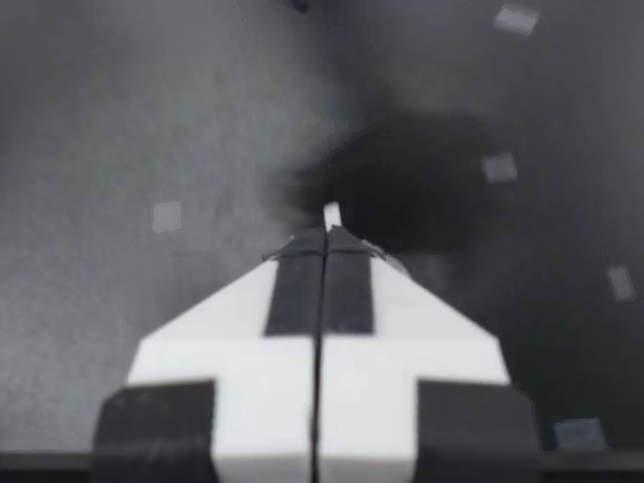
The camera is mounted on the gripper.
Give me the range from the camera to the spot at (15, 406).
Answer:
373 mm
Please report the distance between the lens and the spot at (559, 249).
Answer:
379 mm
What is the distance between the camera and the spot at (613, 394)?
Answer:
334 mm
Say the depth of the spot at (81, 281).
Answer:
409 mm
distance from camera to the spot at (447, 227)?
Answer:
395 mm
How far off is the spot at (38, 400) from whoever took this picture?
Answer:
373 mm
please estimate depth for the spot at (139, 211)
Answer:
431 mm
